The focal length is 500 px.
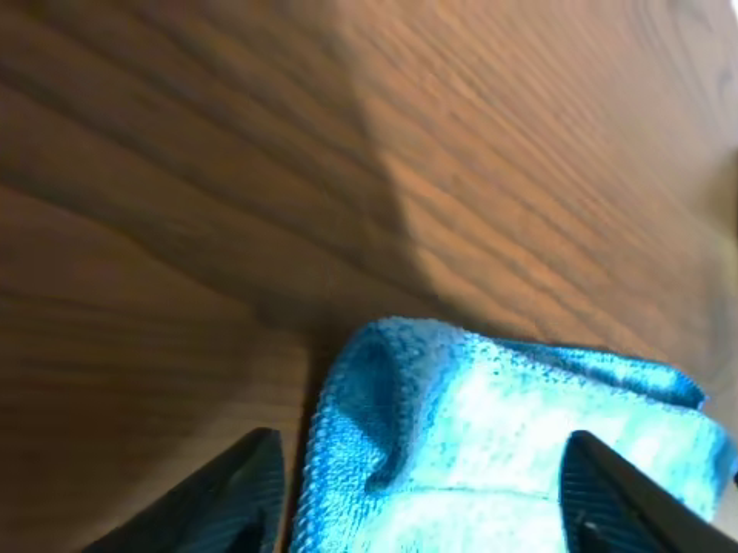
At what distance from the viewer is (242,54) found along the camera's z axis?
0.115 meters

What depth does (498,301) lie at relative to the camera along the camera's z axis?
18.3 centimetres

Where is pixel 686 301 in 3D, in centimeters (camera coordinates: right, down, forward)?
(23.0, 1.8, 34.0)

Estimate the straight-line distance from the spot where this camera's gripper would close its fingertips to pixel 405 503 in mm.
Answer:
52

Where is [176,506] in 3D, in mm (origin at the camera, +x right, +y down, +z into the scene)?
(-25, 30, 66)

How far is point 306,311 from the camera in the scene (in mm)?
128

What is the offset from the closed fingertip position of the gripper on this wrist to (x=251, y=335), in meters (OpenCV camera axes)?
(-0.035, -0.020, 0.024)

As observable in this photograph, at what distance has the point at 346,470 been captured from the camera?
0.125 metres

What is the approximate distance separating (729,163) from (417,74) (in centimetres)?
41.3

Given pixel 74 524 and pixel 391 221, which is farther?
pixel 391 221

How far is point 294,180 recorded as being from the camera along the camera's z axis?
0.125 metres

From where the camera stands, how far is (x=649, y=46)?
0.281 meters

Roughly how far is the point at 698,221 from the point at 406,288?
0.318 m

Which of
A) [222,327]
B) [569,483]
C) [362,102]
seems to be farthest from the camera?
[362,102]

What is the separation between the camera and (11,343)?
90mm

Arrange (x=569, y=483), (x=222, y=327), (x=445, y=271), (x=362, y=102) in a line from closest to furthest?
(x=569, y=483), (x=222, y=327), (x=362, y=102), (x=445, y=271)

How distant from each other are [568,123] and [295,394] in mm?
170

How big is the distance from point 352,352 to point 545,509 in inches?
4.74

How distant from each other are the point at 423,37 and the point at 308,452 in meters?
0.125

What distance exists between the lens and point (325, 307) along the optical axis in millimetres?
132

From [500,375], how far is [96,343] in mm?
103

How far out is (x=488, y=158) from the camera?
177mm

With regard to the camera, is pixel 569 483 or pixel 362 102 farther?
pixel 362 102

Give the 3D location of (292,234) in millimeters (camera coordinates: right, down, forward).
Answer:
(-18, -10, 125)

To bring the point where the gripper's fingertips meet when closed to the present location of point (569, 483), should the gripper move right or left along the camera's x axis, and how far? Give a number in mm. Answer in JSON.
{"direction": "right", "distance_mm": 28}

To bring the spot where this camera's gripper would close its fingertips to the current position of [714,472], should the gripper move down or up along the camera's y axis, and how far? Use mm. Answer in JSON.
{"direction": "down", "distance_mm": 86}
